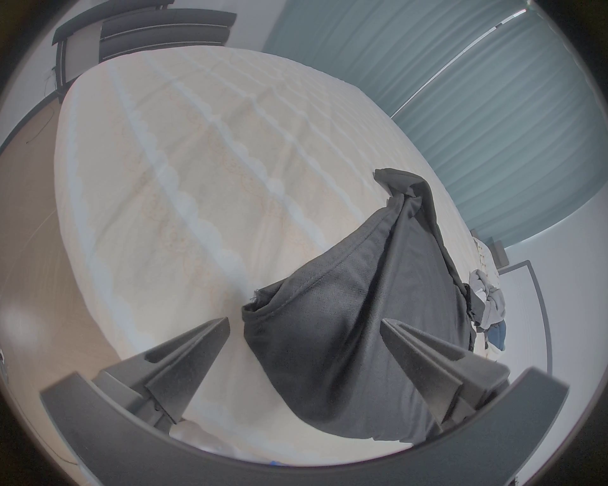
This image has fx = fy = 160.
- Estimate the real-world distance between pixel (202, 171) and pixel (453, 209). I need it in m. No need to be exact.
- 1.18 m
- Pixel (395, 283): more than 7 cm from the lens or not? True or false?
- true
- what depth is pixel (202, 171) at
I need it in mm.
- 116 mm
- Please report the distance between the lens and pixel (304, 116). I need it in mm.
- 230 mm
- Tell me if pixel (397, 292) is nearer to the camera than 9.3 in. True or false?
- true
